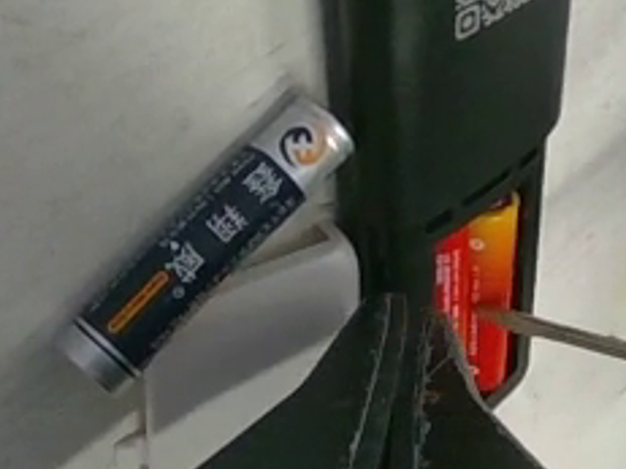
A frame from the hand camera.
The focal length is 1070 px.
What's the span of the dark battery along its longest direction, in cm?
~4.2 centimetres.
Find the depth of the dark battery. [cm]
~13.2 centimetres.
